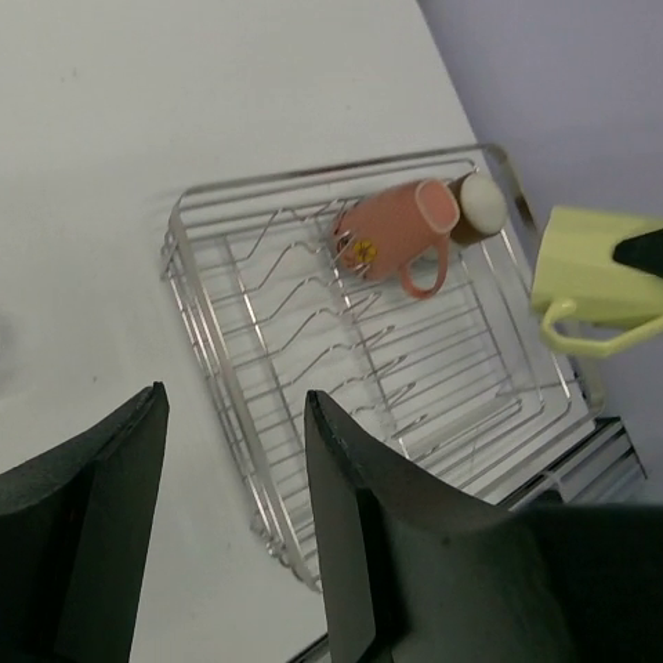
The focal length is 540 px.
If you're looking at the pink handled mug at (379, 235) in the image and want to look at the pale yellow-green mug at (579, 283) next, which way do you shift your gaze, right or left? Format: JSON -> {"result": "right"}
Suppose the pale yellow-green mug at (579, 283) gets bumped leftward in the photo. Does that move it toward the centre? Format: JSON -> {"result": "yes"}
